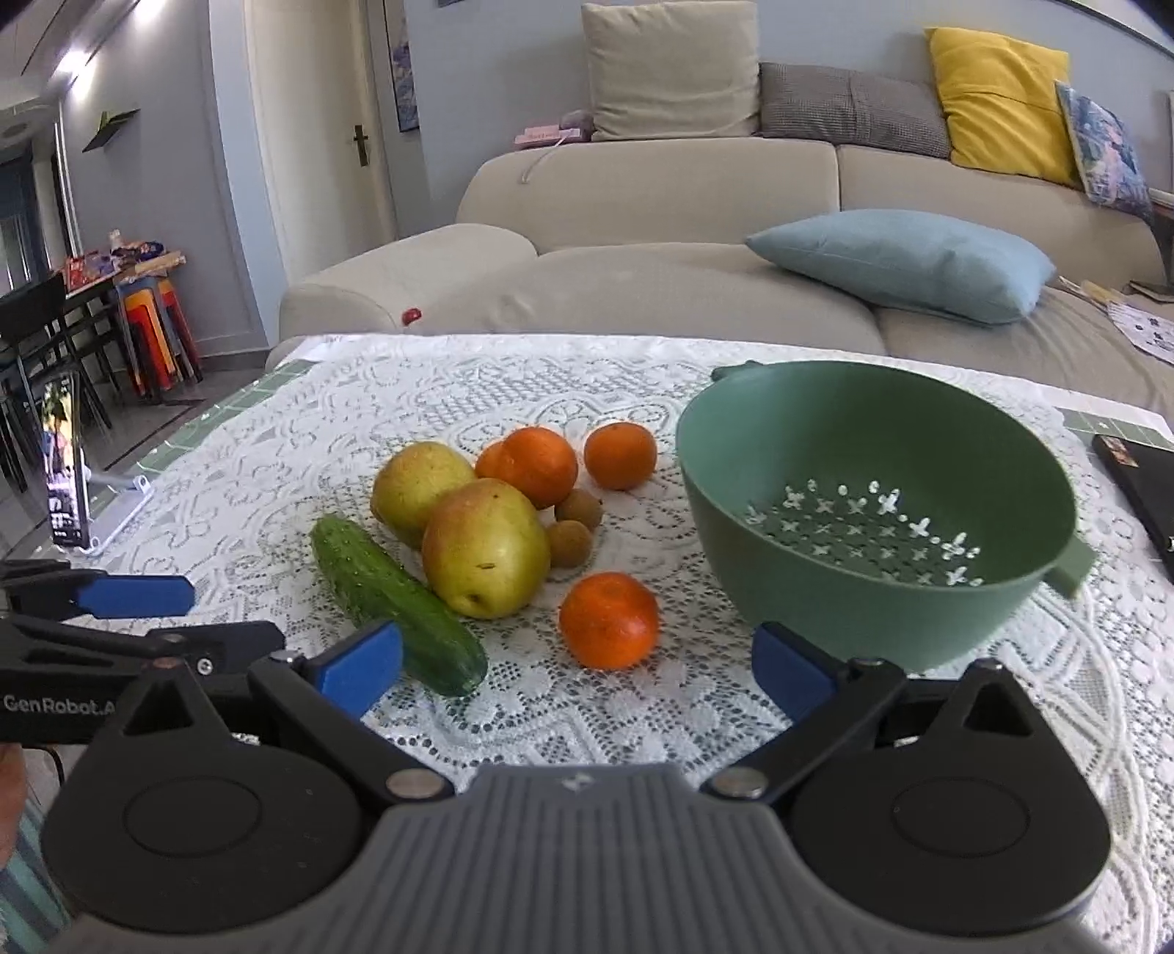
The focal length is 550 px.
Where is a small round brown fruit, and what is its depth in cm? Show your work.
Pixel: (569, 538)
Edge pixels: (569, 520), (569, 567)
Size in pixels = 567 - 520 = 47 px
Real size: about 2.5 cm
Depth = focal length * real size / size in pixels = 550 * 2.5 / 47 = 29.3 cm
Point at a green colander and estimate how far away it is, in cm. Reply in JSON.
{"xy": [870, 508], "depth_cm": 30.7}
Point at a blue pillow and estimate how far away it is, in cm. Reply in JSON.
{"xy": [927, 263], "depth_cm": 58.2}
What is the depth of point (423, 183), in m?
2.559
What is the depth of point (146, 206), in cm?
186.6
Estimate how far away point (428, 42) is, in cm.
126.5
